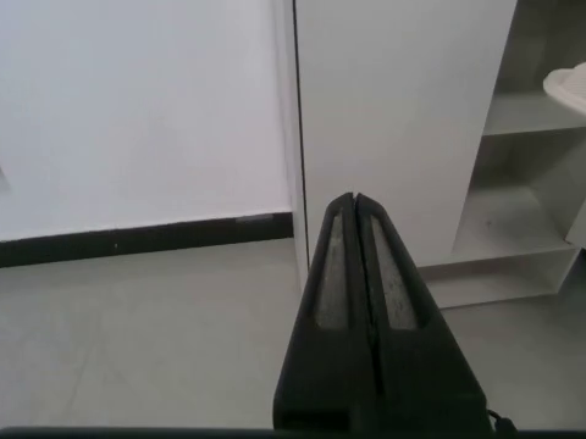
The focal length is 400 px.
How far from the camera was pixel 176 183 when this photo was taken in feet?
2.84

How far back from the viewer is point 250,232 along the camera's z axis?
3.095 feet

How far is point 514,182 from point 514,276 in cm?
21.4

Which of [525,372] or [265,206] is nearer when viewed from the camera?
[525,372]

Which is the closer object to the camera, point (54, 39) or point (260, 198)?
point (54, 39)

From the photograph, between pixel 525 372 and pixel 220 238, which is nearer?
pixel 525 372

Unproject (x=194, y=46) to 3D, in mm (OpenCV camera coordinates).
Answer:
(-173, -306, 718)

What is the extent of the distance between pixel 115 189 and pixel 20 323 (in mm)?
329

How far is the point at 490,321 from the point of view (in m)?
0.79

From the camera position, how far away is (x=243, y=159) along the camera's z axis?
33.30 inches

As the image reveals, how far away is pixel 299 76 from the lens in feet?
1.55

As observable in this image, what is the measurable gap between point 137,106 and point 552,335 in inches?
36.64

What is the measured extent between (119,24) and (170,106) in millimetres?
153

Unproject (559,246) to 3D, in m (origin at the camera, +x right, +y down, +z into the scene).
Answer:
(0.522, 0.054, 0.736)

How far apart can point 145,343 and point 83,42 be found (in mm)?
555

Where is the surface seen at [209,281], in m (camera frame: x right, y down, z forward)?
(-0.183, 0.135, 0.885)

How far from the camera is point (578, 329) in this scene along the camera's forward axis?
2.518 feet

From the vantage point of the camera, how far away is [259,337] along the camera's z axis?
2.580 ft

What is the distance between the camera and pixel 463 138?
0.56 metres

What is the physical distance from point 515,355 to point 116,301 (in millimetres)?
818

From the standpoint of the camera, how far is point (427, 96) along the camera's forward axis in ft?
1.68
